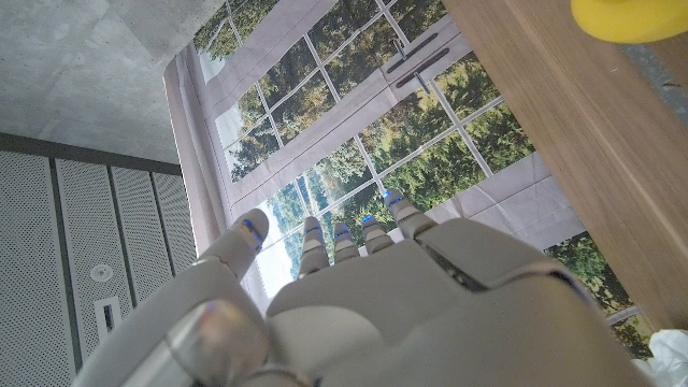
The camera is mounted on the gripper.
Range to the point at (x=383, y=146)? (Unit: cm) 55.3 cm.
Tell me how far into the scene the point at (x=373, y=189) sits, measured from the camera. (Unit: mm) 552 mm.
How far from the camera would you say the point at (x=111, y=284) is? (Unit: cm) 103.8 cm.
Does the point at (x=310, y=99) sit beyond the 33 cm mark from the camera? Yes.
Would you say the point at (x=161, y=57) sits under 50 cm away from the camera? No.
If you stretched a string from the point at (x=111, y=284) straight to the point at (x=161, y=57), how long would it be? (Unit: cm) 90.4 cm.
